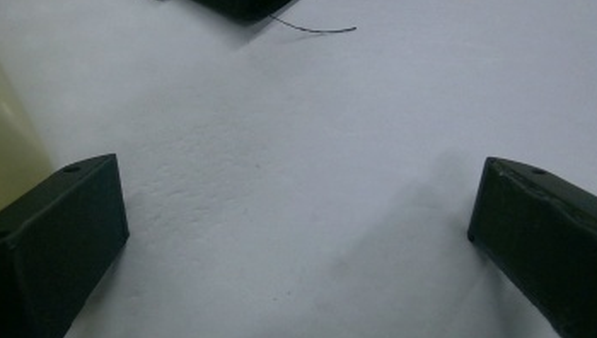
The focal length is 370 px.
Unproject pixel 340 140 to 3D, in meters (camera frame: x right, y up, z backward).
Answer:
(0.012, 0.008, -0.112)

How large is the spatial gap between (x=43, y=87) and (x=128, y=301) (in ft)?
0.243

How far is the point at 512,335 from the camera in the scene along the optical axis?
0.091 m

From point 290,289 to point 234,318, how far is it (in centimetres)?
1.5

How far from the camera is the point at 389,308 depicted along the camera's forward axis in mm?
92

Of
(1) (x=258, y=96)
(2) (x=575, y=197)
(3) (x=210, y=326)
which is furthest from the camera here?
(1) (x=258, y=96)

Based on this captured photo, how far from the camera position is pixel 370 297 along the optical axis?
92 mm

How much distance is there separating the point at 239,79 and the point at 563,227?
0.092 m

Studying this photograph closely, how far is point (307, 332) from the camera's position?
0.287 feet

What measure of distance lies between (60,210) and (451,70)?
12.0cm

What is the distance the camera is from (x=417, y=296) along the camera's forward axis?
0.094m

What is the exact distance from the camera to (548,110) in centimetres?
12.3

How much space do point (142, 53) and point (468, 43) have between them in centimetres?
11.1

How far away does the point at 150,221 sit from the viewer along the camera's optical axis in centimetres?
9.7

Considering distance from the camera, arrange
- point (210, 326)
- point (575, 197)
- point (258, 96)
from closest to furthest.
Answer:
point (575, 197), point (210, 326), point (258, 96)

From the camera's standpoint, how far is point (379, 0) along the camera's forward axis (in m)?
0.139

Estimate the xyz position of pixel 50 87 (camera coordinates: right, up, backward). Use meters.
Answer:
(-0.078, 0.026, -0.112)

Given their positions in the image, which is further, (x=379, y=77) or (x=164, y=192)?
(x=379, y=77)

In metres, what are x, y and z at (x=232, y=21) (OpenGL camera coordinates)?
(-0.023, 0.052, -0.130)

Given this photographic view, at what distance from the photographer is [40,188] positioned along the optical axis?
6.8 centimetres

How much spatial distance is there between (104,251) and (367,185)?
2.71 inches

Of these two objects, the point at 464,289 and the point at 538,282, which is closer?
the point at 538,282

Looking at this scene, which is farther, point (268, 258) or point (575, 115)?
point (575, 115)
